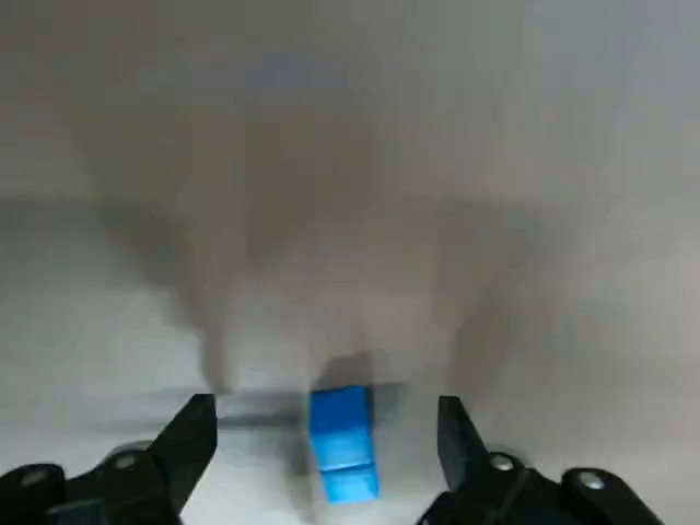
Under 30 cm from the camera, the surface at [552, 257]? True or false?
True
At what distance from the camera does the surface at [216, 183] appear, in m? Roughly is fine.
0.12 m
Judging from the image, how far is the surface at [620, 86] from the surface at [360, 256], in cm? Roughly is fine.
9 cm
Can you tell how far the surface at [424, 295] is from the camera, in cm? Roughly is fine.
14 cm
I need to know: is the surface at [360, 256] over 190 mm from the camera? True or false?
False
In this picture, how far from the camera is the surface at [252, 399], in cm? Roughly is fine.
15 cm
